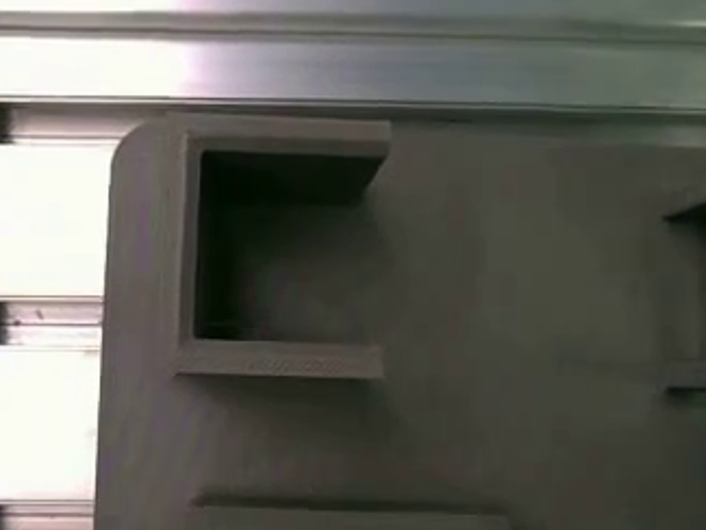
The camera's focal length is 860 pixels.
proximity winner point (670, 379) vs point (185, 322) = Point (185, 322)
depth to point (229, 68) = 174 millimeters
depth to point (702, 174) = 178 millimeters
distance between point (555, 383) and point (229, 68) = 89 millimeters
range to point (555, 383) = 170 millimeters
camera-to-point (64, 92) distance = 170 millimeters
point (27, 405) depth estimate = 162 millimeters
